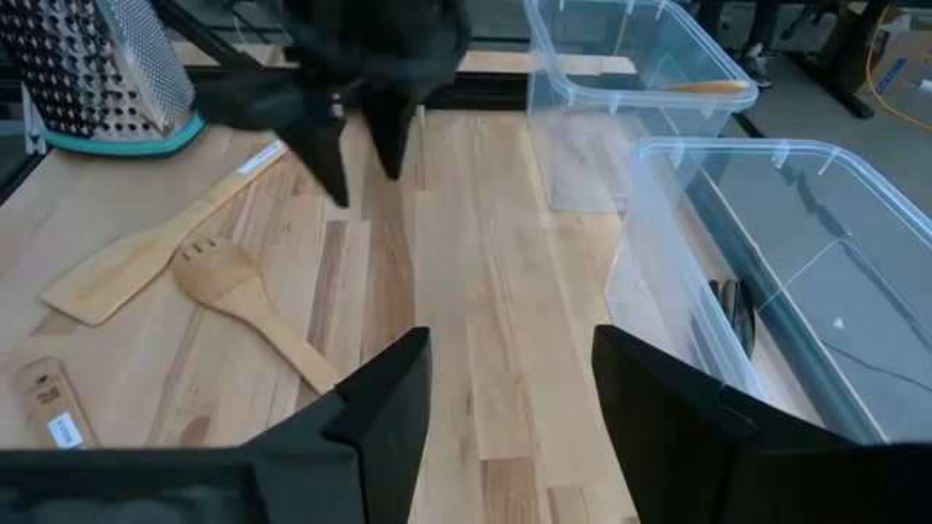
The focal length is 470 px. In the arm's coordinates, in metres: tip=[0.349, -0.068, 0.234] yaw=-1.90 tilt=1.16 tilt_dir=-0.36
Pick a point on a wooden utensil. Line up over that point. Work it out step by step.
Wooden utensil: pixel (214, 270)
Spot straight below the gripper: below the image
Error right in the image: about -0.231 m
Error up in the image: about 0.230 m
Image right, in the arm's axes = (cos(yaw), sin(yaw)) = (cos(-1.90), sin(-1.90)) = (-0.323, -0.946)
Image up, in the arm's axes = (-sin(yaw), cos(yaw)) = (0.946, -0.323)
Move = error right * image right + error up * image up = -0.231 * (-0.323, -0.946) + 0.230 * (0.946, -0.323) = (0.292, 0.144) m
New position = tip + move = (0.349, -0.068) + (0.292, 0.144) = (0.641, 0.076) m
Distance to move = sqrt(0.292^2 + 0.144^2) = 0.326 m
Lined up before the move (within 0.02 m)? 0.326 >= 0.02, so no
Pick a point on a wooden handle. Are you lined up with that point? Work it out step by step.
Wooden handle: pixel (60, 424)
Spot straight below the gripper: below the image
Error right in the image: about -0.282 m
Error up in the image: about 0.086 m
Image right, in the arm's axes = (cos(yaw), sin(yaw)) = (cos(-1.90), sin(-1.90)) = (-0.323, -0.946)
Image up, in the arm's axes = (-sin(yaw), cos(yaw)) = (0.946, -0.323)
Move = error right * image right + error up * image up = -0.282 * (-0.323, -0.946) + 0.086 * (0.946, -0.323) = (0.172, 0.239) m
New position = tip + move = (0.349, -0.068) + (0.172, 0.239) = (0.521, 0.171) m
Distance to move = sqrt(0.172^2 + 0.239^2) = 0.294 m
Lined up (within 0.02 m)? 0.294 >= 0.02, so no
